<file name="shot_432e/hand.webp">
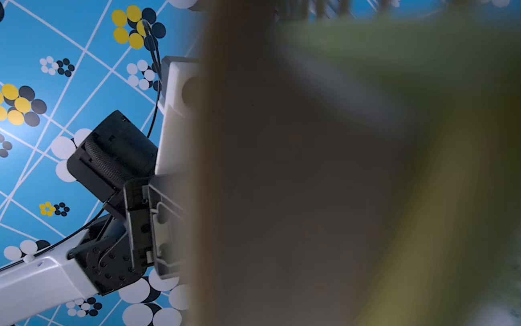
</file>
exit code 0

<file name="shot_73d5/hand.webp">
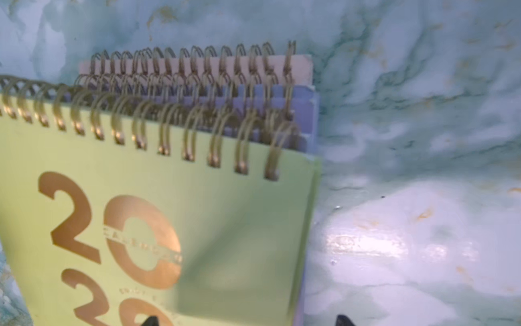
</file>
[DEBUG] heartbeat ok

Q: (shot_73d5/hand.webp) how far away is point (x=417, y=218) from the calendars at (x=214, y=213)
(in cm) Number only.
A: 11.2
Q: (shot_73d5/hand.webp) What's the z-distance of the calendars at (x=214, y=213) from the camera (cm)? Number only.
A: 7.7
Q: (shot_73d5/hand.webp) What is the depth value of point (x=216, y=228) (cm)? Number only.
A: 7.9
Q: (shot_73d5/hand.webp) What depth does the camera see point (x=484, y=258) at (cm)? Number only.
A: 13.6
